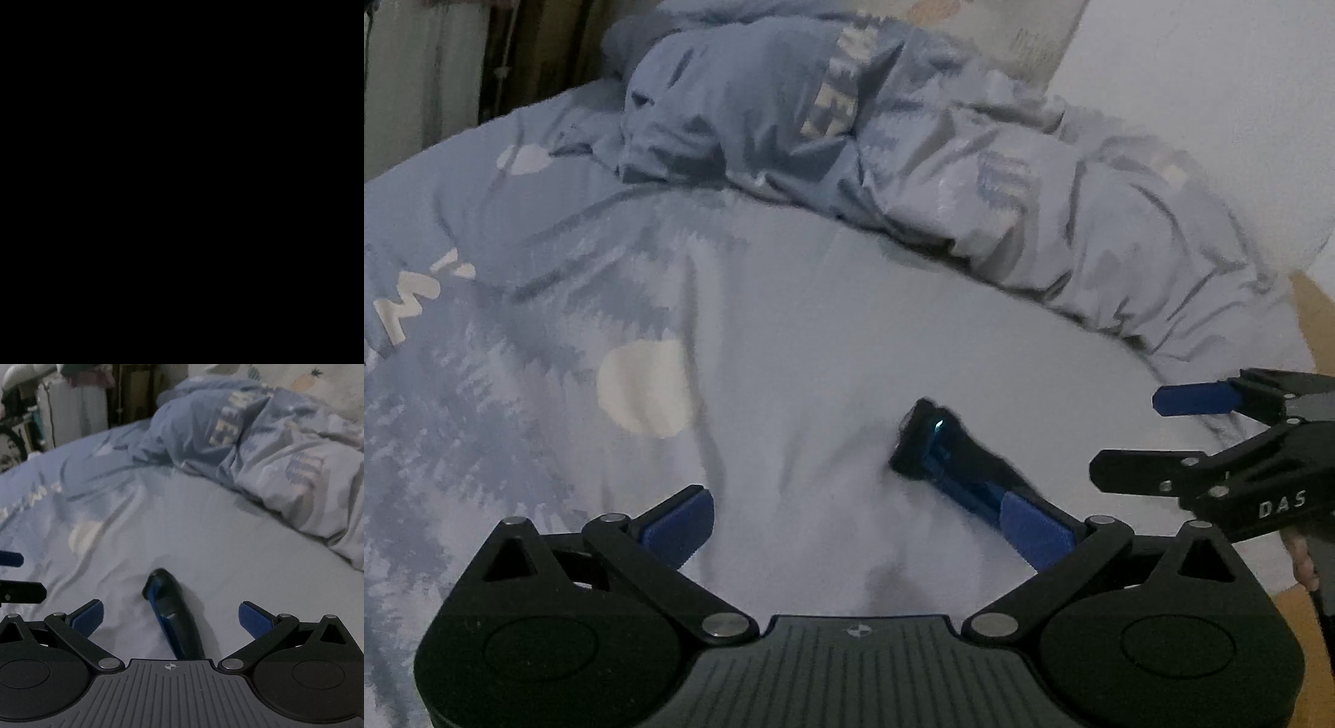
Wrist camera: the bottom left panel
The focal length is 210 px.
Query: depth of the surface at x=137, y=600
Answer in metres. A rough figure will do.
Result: 0.30 metres.
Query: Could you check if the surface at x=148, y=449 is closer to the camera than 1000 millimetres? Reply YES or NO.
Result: YES
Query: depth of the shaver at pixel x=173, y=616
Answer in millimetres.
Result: That's 251 millimetres.
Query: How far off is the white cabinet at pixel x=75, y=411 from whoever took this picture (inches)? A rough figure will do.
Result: I'd estimate 32 inches.
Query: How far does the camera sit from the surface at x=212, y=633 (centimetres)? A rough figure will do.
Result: Looks like 28 centimetres.
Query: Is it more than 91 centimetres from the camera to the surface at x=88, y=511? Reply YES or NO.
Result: NO
